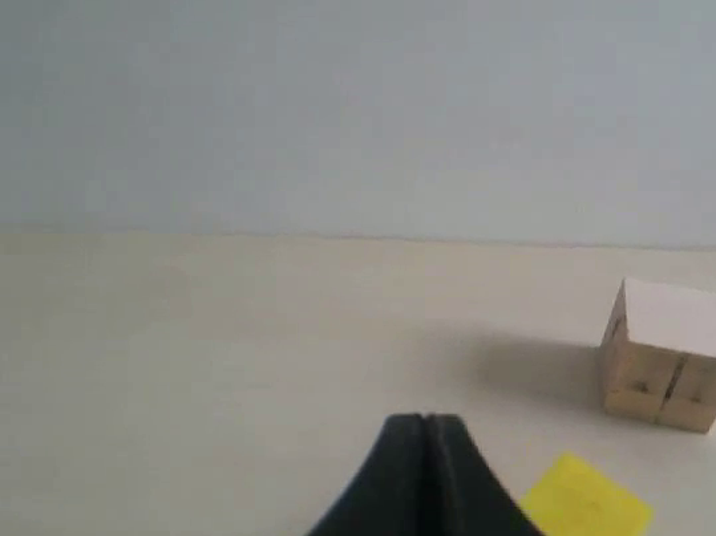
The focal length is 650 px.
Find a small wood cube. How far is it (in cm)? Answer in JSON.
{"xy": [671, 348], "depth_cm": 45.6}
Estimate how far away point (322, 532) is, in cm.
7.8
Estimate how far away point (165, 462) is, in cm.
44.0
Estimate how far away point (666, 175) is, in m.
0.647
